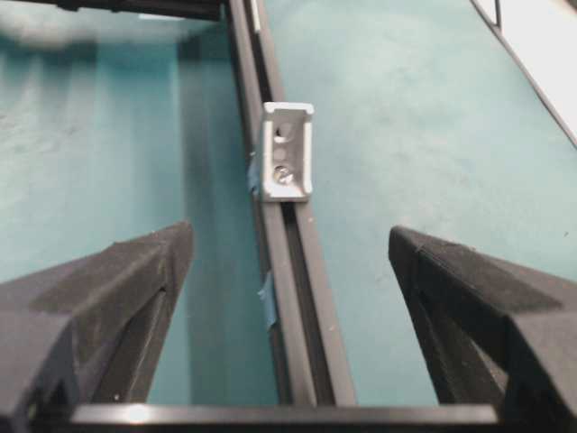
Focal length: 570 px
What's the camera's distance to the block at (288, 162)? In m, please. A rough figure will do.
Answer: 0.23 m
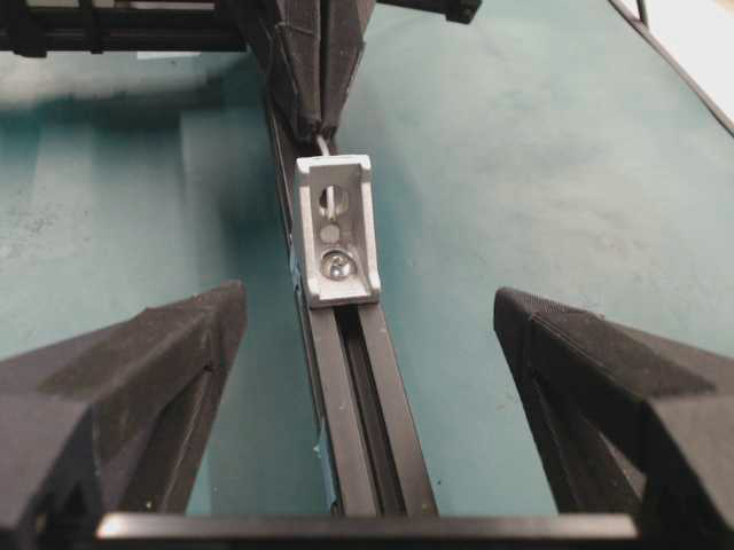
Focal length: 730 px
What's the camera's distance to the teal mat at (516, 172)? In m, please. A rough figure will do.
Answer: 0.29 m
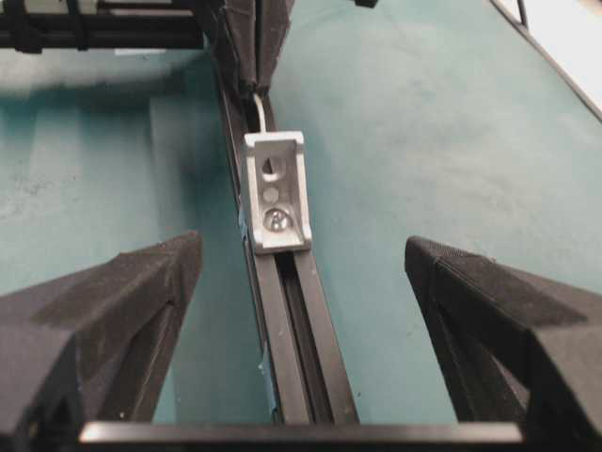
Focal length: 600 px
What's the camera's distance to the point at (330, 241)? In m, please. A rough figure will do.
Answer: 0.24 m
